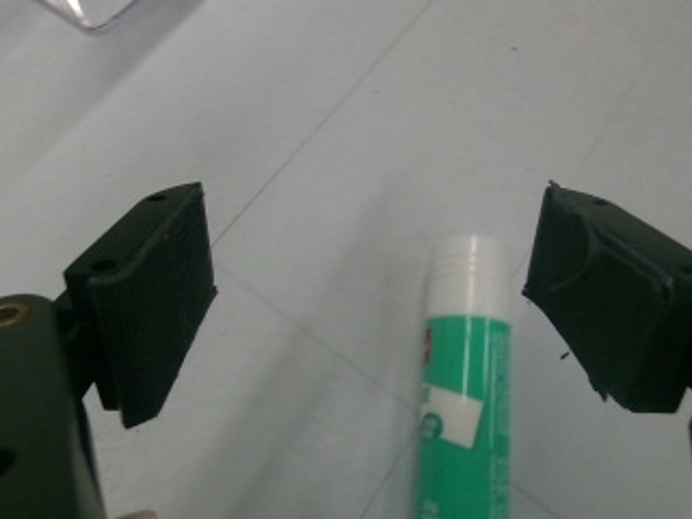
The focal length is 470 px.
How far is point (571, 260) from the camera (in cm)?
9.1
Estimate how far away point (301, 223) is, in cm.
17.1
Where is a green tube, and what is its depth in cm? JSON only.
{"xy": [461, 491], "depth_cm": 11.9}
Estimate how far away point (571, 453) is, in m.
0.143
